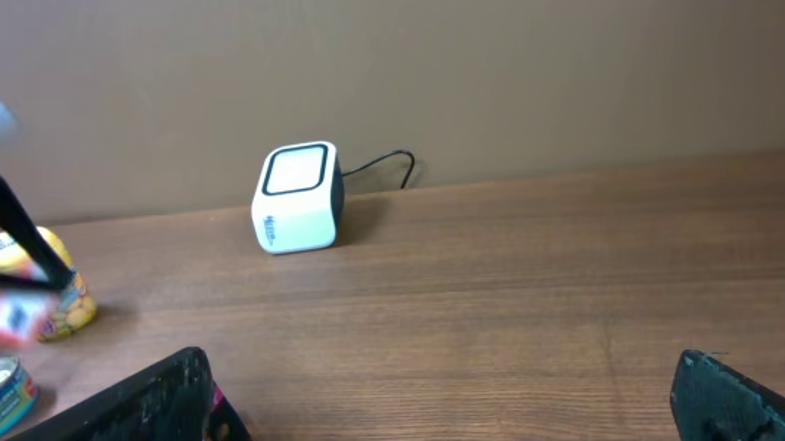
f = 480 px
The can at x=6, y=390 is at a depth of 0.35 m.
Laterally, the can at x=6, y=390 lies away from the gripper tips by 0.33 m left.
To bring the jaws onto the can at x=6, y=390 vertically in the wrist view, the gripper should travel 0.21 m down.
